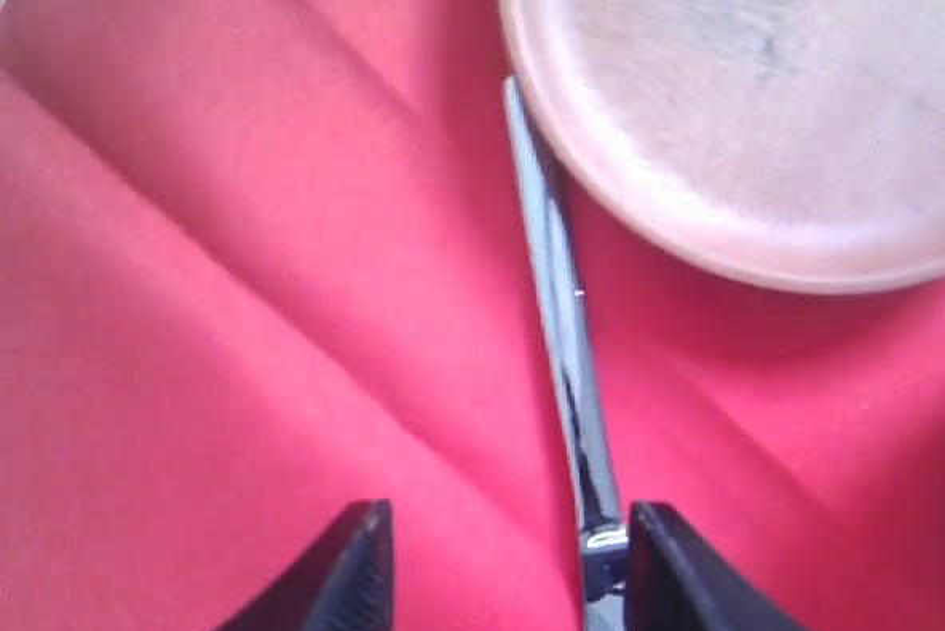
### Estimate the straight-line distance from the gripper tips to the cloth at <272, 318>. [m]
0.09 m.

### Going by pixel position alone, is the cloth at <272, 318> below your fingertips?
No.

